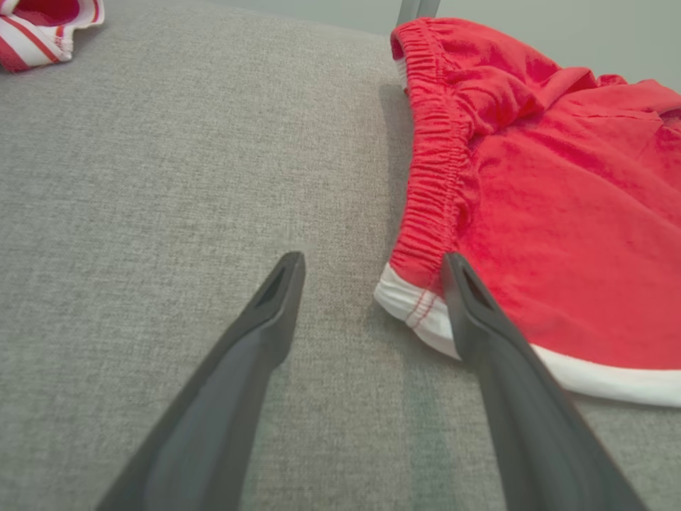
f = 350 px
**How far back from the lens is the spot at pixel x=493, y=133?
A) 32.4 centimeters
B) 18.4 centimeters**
B

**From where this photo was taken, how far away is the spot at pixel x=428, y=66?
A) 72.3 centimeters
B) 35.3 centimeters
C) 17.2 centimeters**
C

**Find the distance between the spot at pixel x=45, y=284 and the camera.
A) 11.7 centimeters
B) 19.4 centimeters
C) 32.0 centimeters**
A

